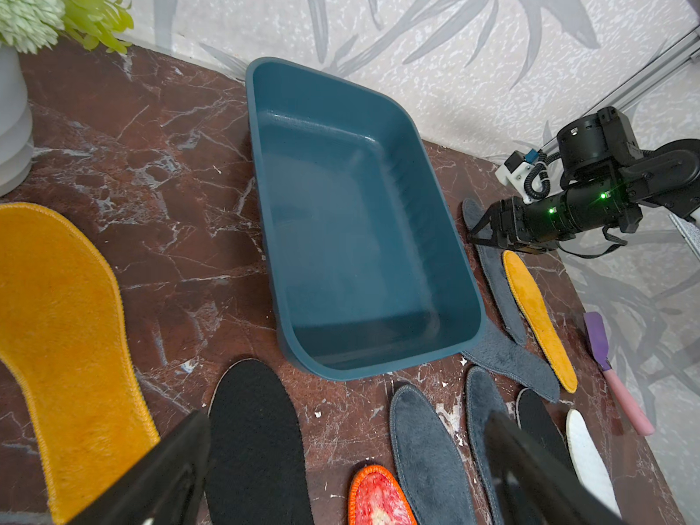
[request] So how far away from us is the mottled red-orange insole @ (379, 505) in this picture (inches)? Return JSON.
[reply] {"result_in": 10.6}
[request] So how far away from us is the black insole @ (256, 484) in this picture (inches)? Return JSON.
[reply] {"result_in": 9.1}
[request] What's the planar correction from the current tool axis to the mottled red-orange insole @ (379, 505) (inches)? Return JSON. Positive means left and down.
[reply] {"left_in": -1.1, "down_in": 8.7}
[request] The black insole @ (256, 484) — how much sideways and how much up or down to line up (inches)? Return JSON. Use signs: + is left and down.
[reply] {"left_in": 2.9, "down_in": 6.5}
